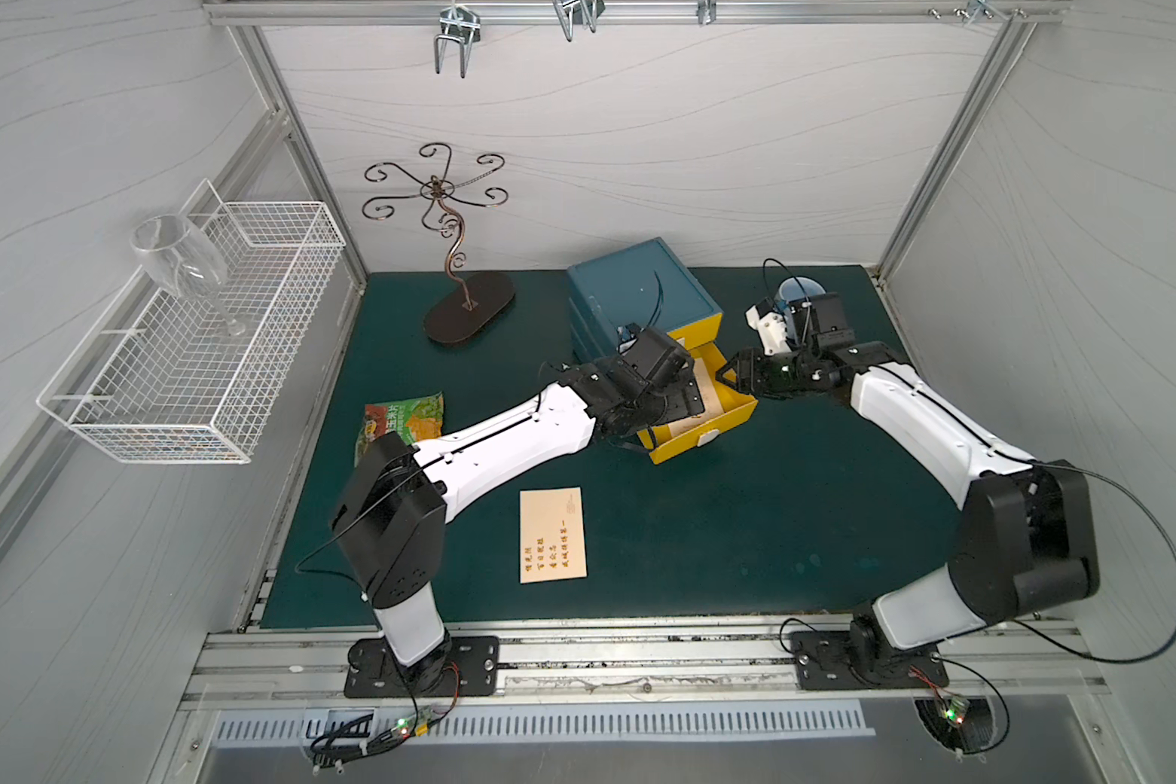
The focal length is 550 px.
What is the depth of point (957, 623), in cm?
53.6
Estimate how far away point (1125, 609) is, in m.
0.716
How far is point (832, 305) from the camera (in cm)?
69.9
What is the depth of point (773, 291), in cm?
111.1
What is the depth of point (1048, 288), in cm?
82.8
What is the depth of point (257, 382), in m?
0.616
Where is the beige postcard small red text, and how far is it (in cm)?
(553, 545), 85.8 cm
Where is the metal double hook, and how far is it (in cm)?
(461, 24), 79.8 cm
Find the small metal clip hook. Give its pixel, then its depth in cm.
(706, 7), 79.7 cm
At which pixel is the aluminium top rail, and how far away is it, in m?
(241, 10), 0.795 m
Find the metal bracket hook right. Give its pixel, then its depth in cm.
(980, 1), 78.3 cm
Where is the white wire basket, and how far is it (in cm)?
(234, 303), 68.0 cm
